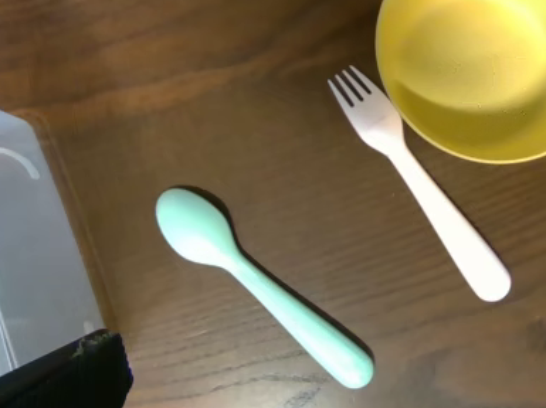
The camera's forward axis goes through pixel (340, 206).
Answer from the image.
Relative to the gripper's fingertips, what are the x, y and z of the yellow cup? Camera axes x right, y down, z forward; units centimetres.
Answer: (9.4, -13.2, 17.2)
